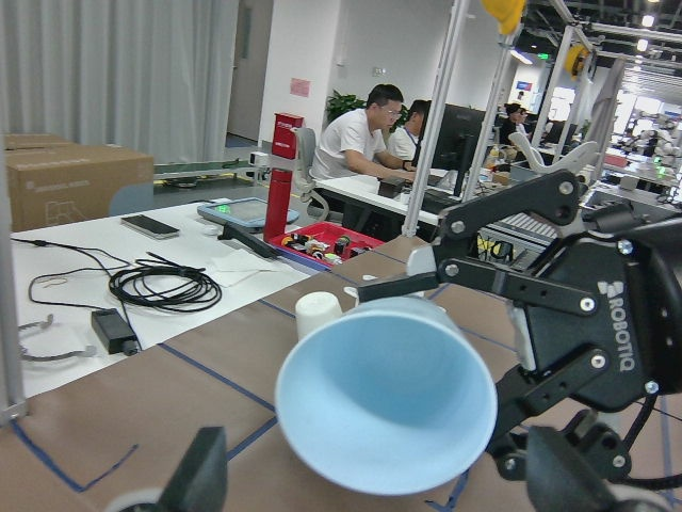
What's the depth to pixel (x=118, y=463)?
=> around 54.4 centimetres
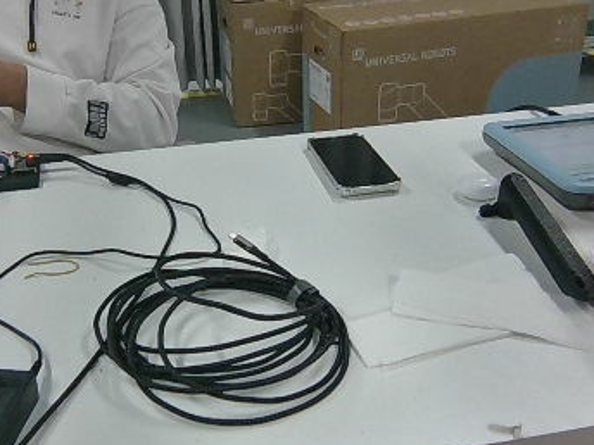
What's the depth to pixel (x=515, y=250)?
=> around 85.3 centimetres
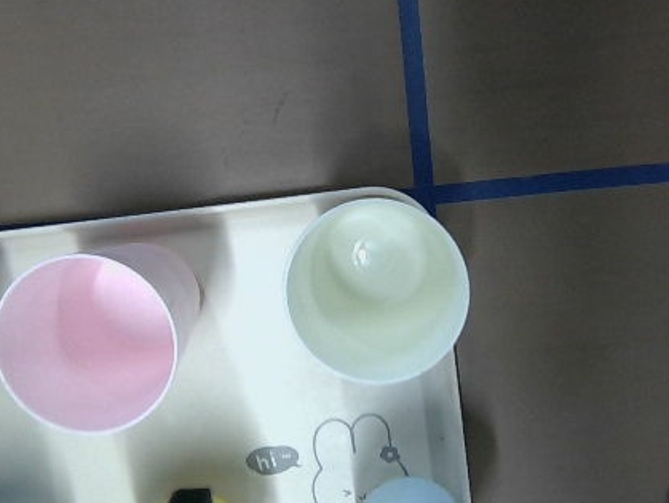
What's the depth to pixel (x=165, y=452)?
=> around 41.0 centimetres
